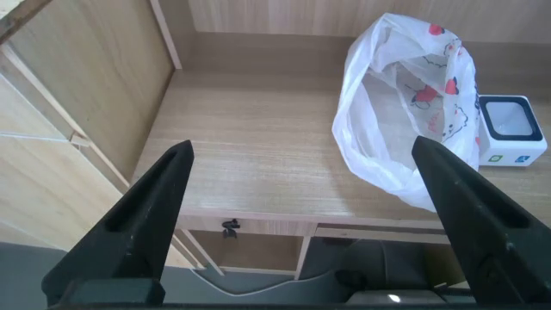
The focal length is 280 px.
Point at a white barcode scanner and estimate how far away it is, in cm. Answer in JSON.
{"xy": [512, 120], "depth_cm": 47.0}
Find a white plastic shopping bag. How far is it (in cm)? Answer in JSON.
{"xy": [405, 112], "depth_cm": 55.1}
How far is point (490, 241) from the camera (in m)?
0.08
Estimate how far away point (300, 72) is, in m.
0.62
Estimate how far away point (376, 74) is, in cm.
59.2
